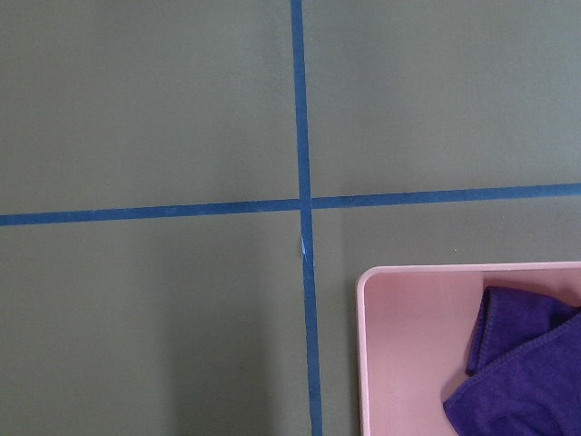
1. If I drew a straight line from pixel x=379, y=211 to pixel x=141, y=151, how long would it be?
a) 108 mm
b) 53 mm
c) 455 mm
d) 222 mm
d) 222 mm
2. How far is pixel x=277, y=252 located from pixel x=19, y=363?
a) 251 mm
b) 146 mm
a) 251 mm
3. Could you estimate how far pixel x=141, y=151 is from the camera?
a) 383 mm
b) 263 mm
c) 124 mm
d) 181 mm
a) 383 mm
4. Now find how far pixel x=300, y=102 is from pixel x=507, y=225.
a) 211 mm
b) 422 mm
a) 211 mm
5. Estimate the distance from the camera to pixel x=216, y=220.
a) 196 mm
b) 376 mm
b) 376 mm
6. Estimate the distance from the camera to pixel x=277, y=252.
a) 652 mm
b) 371 mm
b) 371 mm
